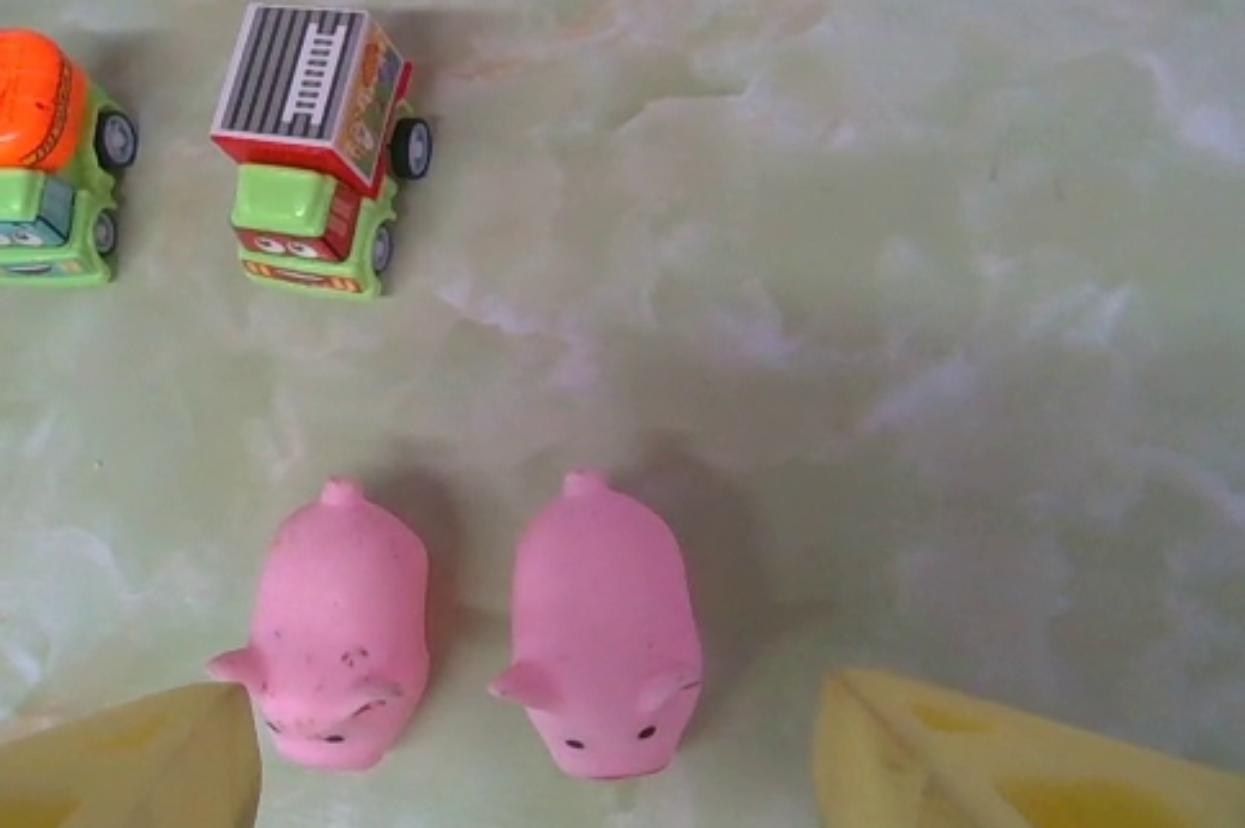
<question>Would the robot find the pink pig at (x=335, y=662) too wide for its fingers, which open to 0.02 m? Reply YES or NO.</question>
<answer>YES</answer>
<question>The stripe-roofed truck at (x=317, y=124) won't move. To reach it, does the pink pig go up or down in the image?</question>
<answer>up</answer>
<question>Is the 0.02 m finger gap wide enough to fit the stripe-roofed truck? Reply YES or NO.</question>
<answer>NO</answer>
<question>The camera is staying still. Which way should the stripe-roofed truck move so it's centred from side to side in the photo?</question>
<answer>right</answer>
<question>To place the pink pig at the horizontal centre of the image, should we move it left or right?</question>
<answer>right</answer>
